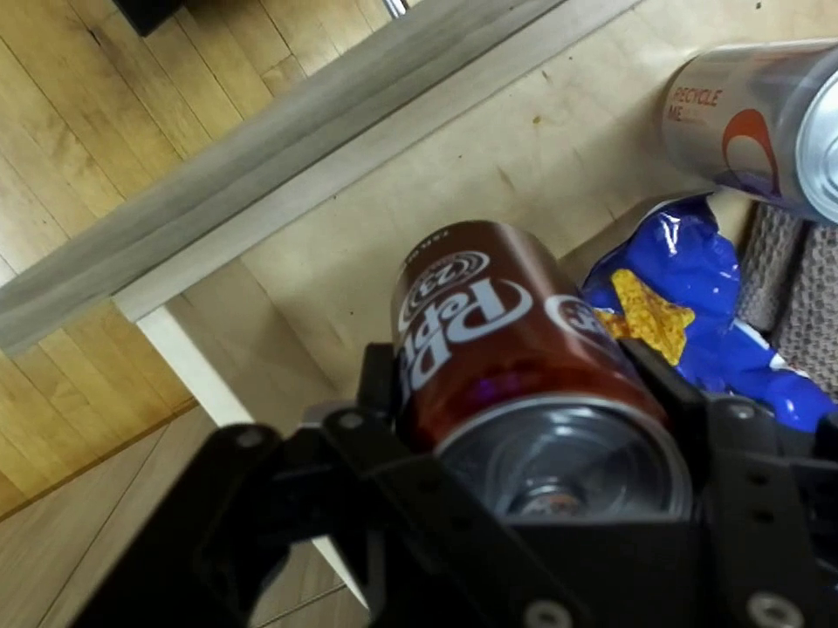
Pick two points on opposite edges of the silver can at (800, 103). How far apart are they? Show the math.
Real size ~ 5.7 cm
Endpoints: (800, 42), (800, 215)
Size in pixels = 215 - 42 = 173 px
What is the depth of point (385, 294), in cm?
31.6
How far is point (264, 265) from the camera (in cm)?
31.1
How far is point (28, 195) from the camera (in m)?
1.028
